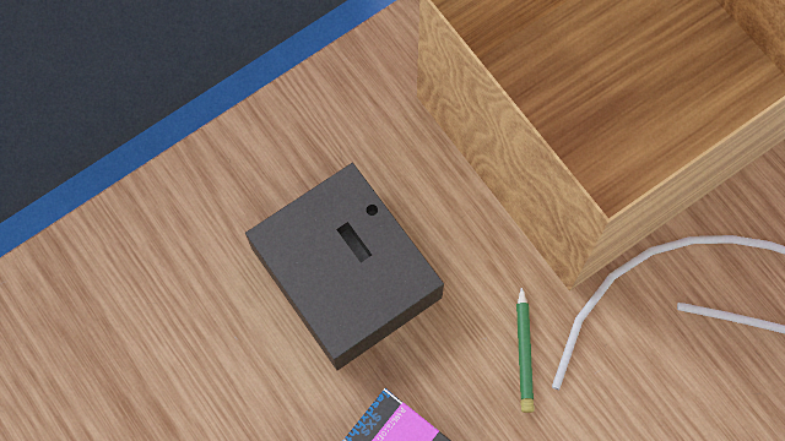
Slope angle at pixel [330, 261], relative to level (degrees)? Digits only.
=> 0
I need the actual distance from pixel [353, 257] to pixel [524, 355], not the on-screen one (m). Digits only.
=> 0.137
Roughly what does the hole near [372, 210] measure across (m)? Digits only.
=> 0.008
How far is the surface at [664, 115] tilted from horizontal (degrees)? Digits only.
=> 0
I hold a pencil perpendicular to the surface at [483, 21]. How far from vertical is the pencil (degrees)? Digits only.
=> 90
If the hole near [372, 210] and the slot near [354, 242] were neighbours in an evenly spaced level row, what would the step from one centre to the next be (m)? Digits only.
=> 0.026
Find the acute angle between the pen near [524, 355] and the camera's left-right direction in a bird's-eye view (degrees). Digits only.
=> 90
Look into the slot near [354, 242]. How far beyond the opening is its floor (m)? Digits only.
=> 0.015
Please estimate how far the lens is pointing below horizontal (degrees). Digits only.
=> 71
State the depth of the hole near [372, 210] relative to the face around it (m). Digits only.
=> 0.013
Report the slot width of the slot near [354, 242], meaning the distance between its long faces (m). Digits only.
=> 0.010
